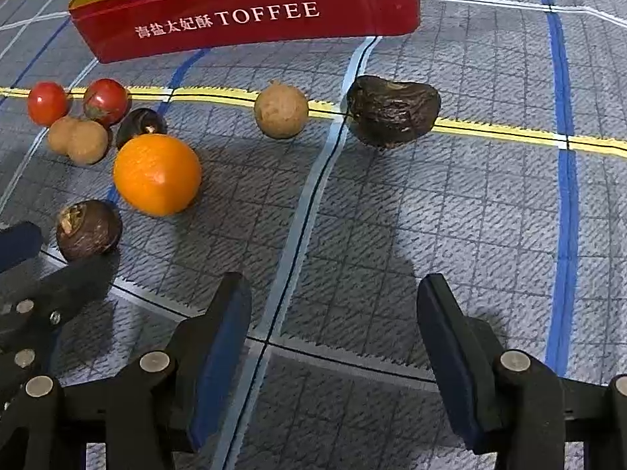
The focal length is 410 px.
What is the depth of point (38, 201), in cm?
19.7
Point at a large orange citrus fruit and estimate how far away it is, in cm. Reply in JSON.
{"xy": [156, 169], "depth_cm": 15.6}
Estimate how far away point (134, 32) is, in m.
0.23
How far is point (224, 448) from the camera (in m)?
0.12
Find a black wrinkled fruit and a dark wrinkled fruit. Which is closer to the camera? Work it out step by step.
Black wrinkled fruit: pixel (142, 121), depth ≈ 18.6 cm
Dark wrinkled fruit: pixel (385, 113), depth ≈ 15.5 cm
Comparison: 15.5 < 18.6
Closer: dark wrinkled fruit
